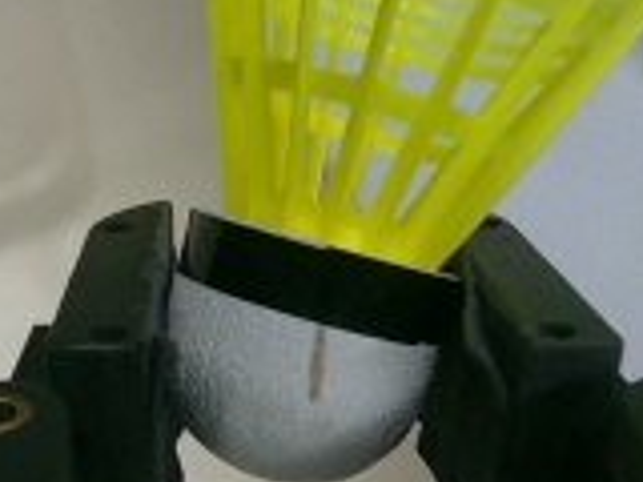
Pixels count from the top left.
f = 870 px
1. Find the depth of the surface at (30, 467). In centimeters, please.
6.5 centimeters
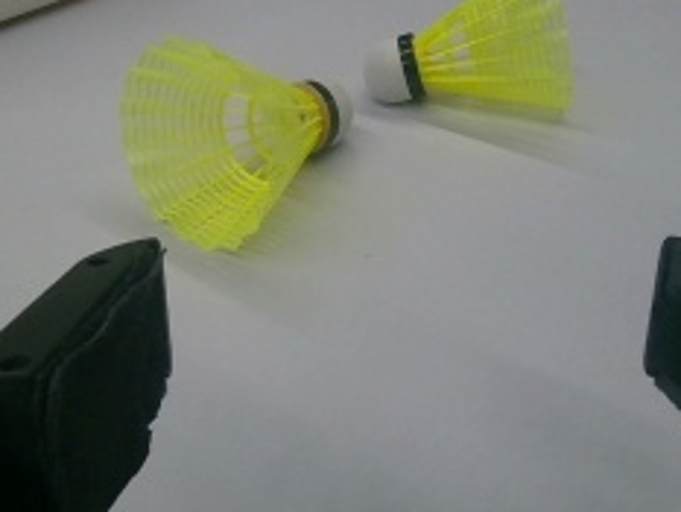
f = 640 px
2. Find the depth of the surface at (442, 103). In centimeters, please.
26.9 centimeters
